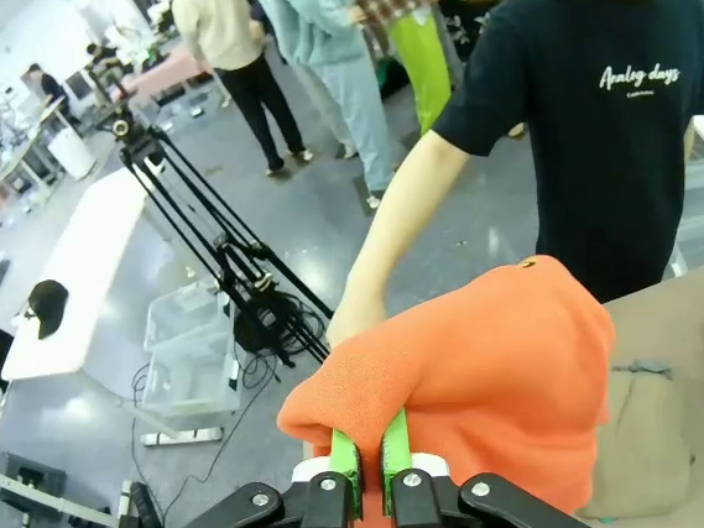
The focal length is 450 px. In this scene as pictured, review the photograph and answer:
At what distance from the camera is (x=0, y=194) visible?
4.980 metres

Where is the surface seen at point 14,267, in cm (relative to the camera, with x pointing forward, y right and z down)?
(394.6, -370.7, 4.9)

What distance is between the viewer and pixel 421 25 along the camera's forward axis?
1.949 metres

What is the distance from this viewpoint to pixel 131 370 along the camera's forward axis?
2.367 m

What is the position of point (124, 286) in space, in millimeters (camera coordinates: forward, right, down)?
(2917, -1619, 160)

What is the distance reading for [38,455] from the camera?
2.226 meters

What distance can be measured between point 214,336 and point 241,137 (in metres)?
2.062

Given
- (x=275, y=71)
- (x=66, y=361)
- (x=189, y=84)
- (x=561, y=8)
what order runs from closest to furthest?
(x=561, y=8)
(x=66, y=361)
(x=275, y=71)
(x=189, y=84)

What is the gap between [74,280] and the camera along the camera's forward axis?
62.08 inches

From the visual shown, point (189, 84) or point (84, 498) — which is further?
point (189, 84)

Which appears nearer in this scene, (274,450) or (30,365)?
(30,365)

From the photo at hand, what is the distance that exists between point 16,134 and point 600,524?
6750mm

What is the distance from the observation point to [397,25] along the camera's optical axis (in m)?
1.970

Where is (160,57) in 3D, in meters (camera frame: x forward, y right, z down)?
(4.199, -2.074, -2.231)

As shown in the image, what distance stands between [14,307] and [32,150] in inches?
94.45

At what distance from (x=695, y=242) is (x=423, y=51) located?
1569 mm

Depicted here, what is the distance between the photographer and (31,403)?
2581 mm

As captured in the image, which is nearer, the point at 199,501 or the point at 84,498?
the point at 199,501

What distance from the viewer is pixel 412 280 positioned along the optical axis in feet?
6.744

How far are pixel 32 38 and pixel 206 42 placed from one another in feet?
15.773

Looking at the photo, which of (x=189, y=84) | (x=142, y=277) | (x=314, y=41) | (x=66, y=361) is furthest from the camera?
(x=189, y=84)

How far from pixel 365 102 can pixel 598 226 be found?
147.9 centimetres

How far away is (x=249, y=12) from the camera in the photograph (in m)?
2.302
